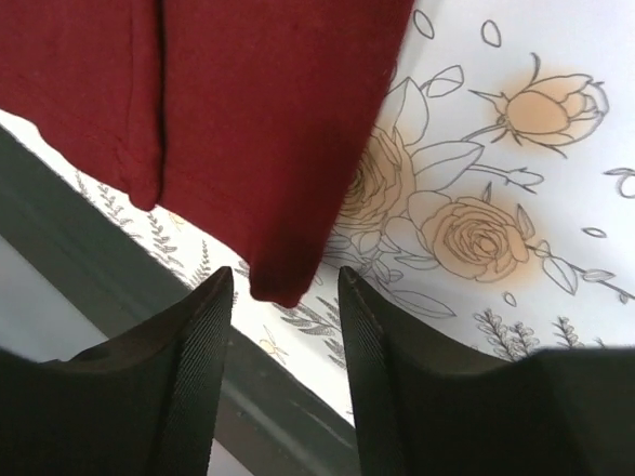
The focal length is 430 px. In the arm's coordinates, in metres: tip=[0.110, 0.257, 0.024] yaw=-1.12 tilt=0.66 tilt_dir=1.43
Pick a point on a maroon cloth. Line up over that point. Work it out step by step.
Maroon cloth: pixel (265, 54)
Going straight down, the gripper lands at: (287, 273)
Gap right in the image ≈ -0.009 m
Gap up in the image ≈ 0.072 m
Image right, in the arm's axes = (cos(yaw), sin(yaw)) = (cos(-1.12), sin(-1.12)) = (0.436, -0.900)
Image up, in the arm's axes = (-sin(yaw), cos(yaw)) = (0.900, 0.436)
Move = gap right × image right + gap up × image up = -0.009 × (0.436, -0.900) + 0.072 × (0.900, 0.436) = (0.061, 0.039) m
Target = tip + move = (0.110, 0.257) + (0.061, 0.039) = (0.171, 0.296) m
Distance to move = √(0.061² + 0.039²) = 0.072 m
Already lined up (within 0.02 m)? 0.072 ≥ 0.02, so no
